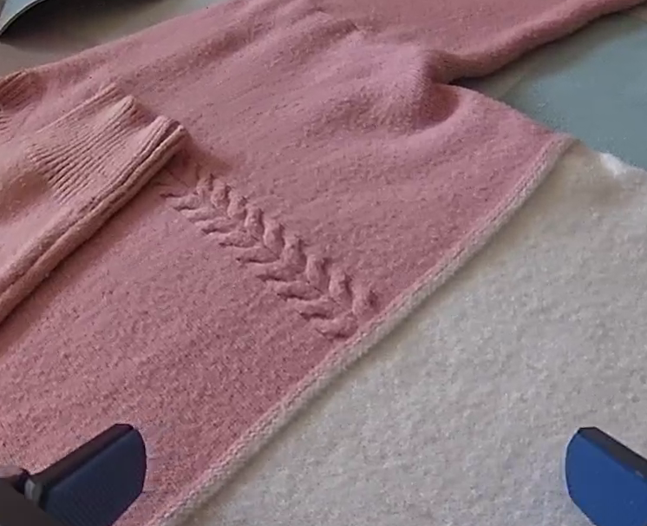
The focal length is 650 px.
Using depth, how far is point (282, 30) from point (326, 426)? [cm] 21.2
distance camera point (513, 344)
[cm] 17.6
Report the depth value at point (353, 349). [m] 0.180
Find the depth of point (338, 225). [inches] 8.4
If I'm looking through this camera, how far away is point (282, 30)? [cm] 30.7
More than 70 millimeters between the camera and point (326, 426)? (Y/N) Y
